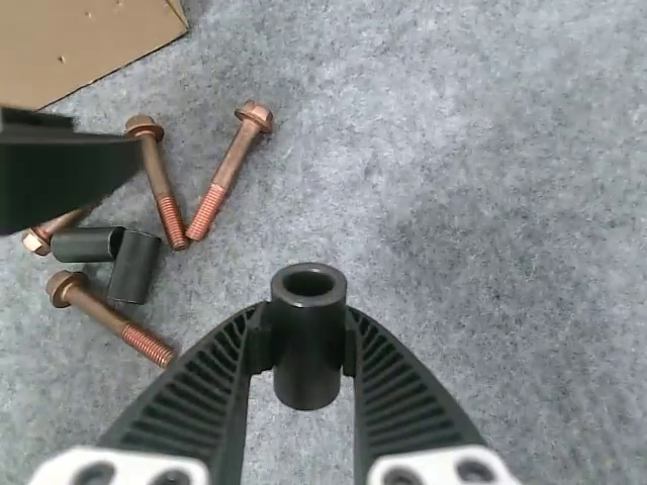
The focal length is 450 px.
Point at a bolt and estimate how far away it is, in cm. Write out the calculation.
Position in the image: (255, 116)
Edge pixels: (213, 220), (260, 104)
Size in pixels = sqrt((260 - 213)**2 + (220 - 104)**2) = 125 px
Physical size ~ 6.3 cm
Depth = focal length * physical size / size in pixels = 450 * 6.3 / 125 = 22.7 cm
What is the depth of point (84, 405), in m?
0.223
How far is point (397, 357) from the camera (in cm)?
10.6
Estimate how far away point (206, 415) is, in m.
0.087
